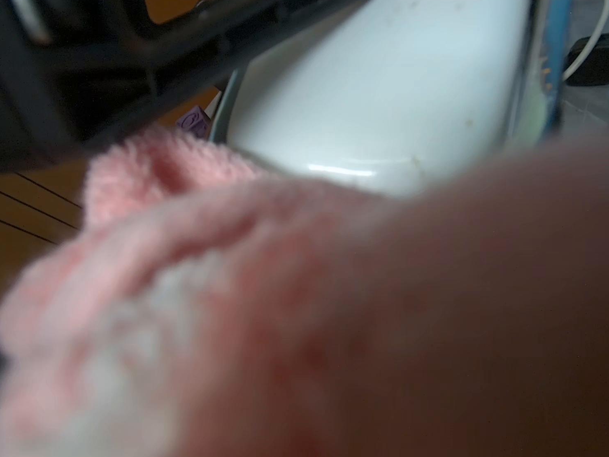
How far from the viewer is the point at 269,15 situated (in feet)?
0.232

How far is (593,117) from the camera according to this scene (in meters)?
0.262

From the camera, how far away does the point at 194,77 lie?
0.069 meters

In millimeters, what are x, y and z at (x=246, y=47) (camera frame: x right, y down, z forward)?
(-14, -42, 71)

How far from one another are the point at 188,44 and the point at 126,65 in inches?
0.55

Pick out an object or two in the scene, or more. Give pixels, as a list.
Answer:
- cloth [239,287]

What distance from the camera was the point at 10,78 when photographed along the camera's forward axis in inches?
2.26

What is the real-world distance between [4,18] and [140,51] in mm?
21

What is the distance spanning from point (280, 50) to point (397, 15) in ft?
0.106

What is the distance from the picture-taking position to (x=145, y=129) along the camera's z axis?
7.0 cm

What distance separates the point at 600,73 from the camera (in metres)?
0.267

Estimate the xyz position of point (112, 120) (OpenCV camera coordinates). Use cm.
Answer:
(-4.4, -2.3, 6.8)

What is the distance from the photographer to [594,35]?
0.859 ft

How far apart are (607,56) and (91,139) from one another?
1.414ft

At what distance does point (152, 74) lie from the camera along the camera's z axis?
6.4 centimetres
